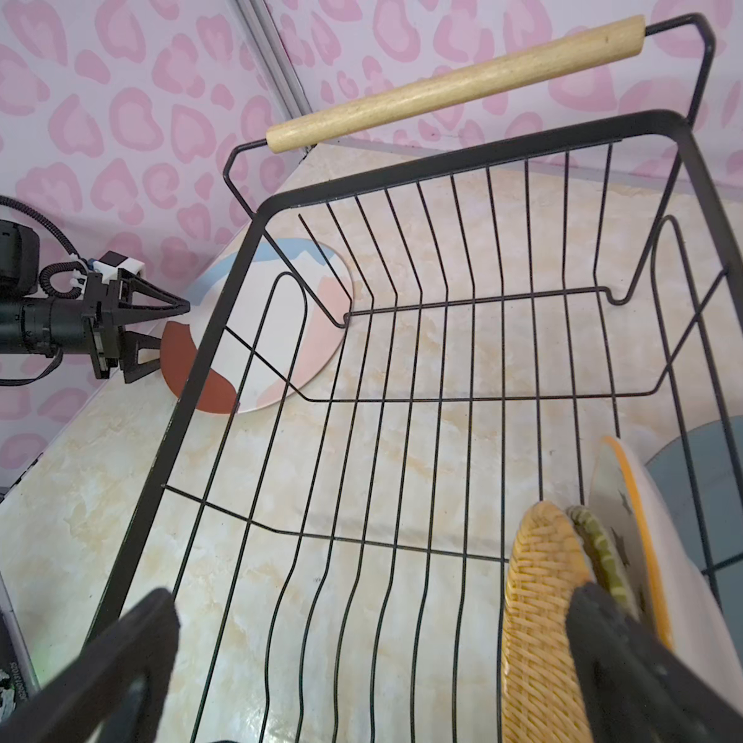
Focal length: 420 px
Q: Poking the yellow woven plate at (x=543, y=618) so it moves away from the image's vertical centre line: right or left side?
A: left
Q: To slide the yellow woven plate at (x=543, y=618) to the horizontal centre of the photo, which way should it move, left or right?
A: left
